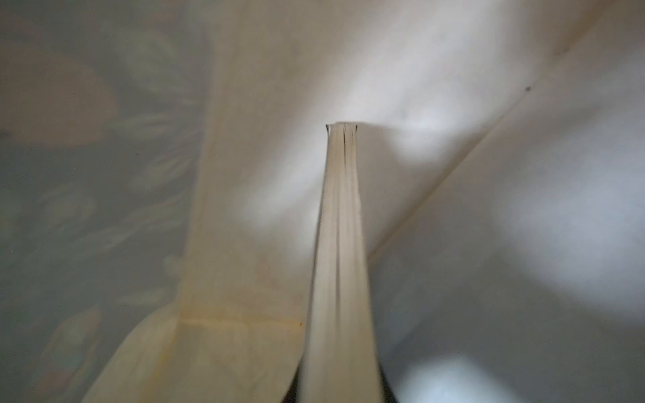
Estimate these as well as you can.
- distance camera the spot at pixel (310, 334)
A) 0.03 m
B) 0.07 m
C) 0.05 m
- C
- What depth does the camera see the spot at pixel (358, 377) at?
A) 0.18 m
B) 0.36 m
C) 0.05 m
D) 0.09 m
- C
